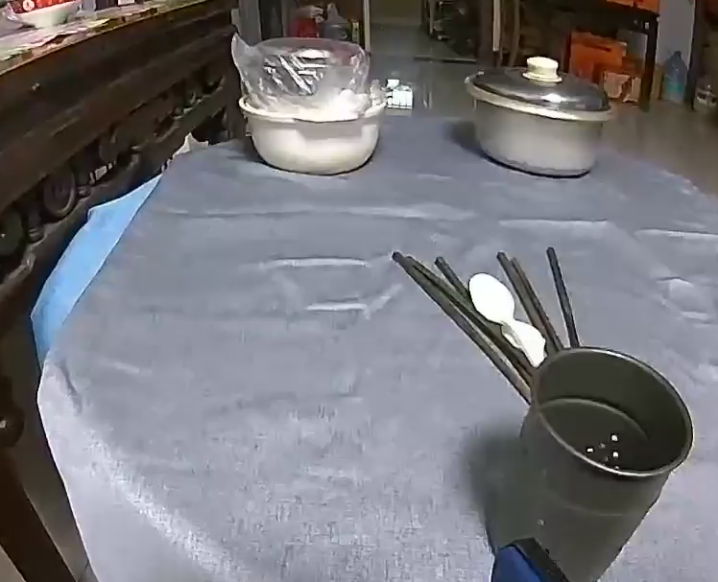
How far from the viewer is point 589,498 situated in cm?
19.2

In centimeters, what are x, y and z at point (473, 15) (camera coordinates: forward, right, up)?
(487.9, 112.8, 249.0)

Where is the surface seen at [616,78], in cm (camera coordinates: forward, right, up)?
(409.7, 206.4, 168.6)

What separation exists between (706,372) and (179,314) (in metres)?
0.36

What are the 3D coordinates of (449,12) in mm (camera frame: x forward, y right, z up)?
(4922, 919, 2528)

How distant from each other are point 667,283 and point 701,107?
16.983 feet

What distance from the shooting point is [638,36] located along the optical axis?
153.88 inches

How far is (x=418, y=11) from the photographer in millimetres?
4970

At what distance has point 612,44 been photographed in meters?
3.90

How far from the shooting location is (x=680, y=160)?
3.18 m

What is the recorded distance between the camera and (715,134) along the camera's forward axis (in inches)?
158.64

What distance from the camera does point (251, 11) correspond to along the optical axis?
310.1 centimetres

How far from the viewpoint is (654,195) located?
61.4 cm

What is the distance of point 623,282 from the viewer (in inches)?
17.35
